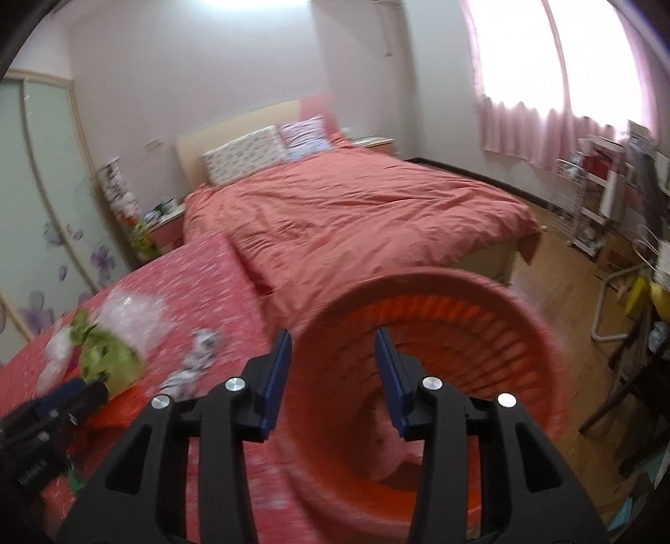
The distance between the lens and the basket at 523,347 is 8.1in.
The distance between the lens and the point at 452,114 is 81.7in.
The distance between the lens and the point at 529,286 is 42.4in.
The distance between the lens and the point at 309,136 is 80.8in.
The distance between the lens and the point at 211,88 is 64.6in.
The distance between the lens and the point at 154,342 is 9.7in.
